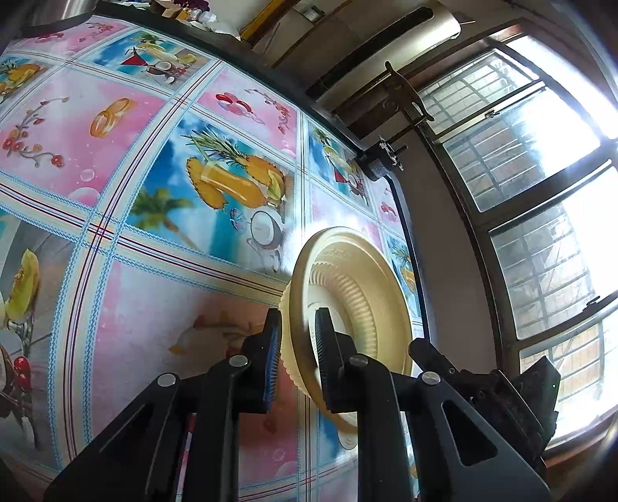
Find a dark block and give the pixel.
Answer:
(537, 390)

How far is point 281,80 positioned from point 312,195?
24.0 cm

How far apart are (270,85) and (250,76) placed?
0.126 ft

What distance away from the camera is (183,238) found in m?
0.129

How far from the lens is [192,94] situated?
17.6 cm

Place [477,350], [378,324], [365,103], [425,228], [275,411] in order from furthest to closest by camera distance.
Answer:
[365,103] → [425,228] → [477,350] → [378,324] → [275,411]

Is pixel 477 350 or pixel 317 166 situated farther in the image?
pixel 477 350

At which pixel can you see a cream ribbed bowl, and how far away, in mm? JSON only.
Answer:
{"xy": [359, 293], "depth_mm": 201}

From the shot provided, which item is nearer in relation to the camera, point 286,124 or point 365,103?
point 286,124

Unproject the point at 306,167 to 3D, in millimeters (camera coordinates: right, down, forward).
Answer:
(11, -97, 255)

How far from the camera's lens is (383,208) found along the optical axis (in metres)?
0.371

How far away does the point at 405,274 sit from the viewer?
0.326m

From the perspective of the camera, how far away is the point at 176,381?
0.064 metres

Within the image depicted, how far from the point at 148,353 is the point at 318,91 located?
1880 mm

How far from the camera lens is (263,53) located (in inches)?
54.98

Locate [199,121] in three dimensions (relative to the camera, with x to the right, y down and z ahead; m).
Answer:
(-0.084, -0.114, 0.170)

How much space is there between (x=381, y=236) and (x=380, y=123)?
1.234 metres

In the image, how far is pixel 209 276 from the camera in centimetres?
13.2

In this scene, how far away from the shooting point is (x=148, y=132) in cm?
13.3
